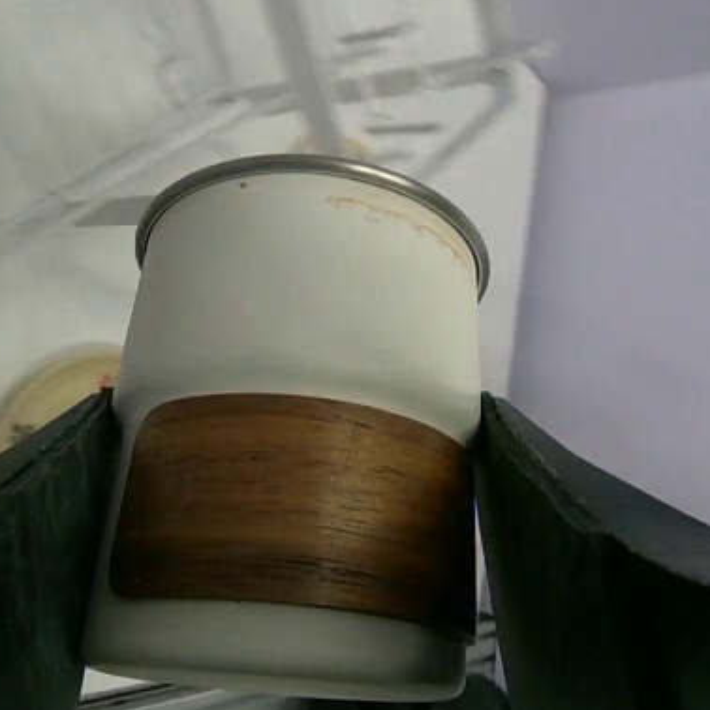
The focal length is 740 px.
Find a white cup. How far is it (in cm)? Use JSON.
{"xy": [303, 307], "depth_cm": 11.5}
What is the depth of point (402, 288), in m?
0.12
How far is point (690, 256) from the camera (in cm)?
88.8
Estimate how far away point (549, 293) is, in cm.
98.7
